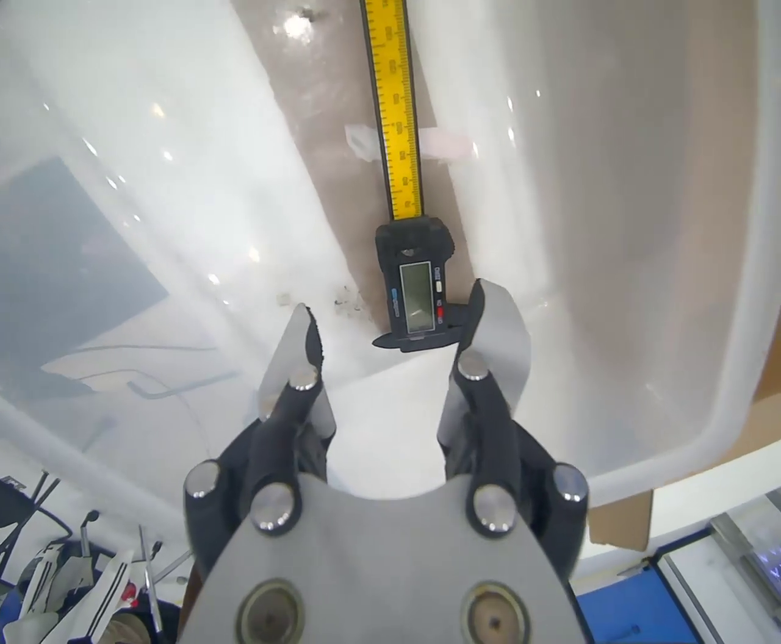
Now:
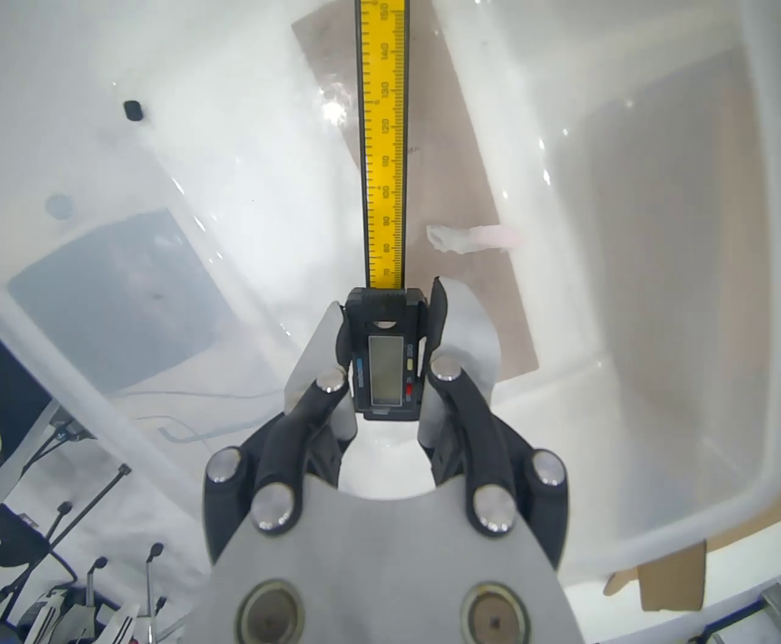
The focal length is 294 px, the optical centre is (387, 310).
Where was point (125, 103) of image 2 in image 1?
out of view
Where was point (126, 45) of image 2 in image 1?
out of view
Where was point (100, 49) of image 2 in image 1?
out of view
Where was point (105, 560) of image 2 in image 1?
[97, 513]
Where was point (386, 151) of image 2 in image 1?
moved
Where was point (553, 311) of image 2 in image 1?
[501, 238]
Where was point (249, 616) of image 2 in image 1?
on the gripper
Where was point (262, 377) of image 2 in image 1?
[179, 319]
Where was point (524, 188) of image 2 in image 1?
[464, 78]
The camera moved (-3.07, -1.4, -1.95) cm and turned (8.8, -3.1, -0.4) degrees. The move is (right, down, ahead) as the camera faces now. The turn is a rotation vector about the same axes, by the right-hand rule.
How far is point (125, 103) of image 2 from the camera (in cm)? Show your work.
Same point in image 1: out of view, so can't triangulate
Estimated depth ≈ 12.7 cm
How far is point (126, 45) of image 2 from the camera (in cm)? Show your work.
Same point in image 1: out of view, so can't triangulate
Estimated depth ≈ 11.9 cm
